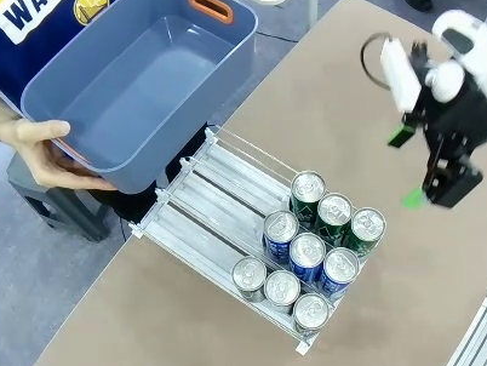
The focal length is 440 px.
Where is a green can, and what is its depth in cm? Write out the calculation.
Pixel: (334, 209)
Opposite edges: (318, 215), (349, 222)
Span in pixels = √((349 − 318)² + (222 − 215)²) = 32 px
Physical span ≈ 4.6 cm
Depth = focal length × physical span / span in pixels = 440 × 4.6 / 32 = 63.2 cm
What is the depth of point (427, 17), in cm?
198.7
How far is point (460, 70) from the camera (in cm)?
34.6
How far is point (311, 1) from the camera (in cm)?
122.7
